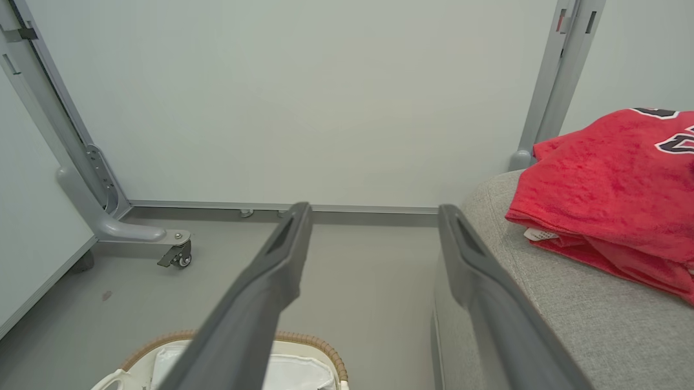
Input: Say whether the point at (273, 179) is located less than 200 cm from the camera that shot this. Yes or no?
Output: Yes.
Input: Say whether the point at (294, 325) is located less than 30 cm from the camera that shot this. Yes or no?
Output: No.
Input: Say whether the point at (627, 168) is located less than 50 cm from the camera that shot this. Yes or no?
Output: Yes.
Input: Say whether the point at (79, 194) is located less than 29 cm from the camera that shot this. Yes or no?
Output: No.
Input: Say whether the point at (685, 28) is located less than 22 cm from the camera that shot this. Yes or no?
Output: No.
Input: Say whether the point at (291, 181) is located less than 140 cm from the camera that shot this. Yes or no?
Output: Yes.
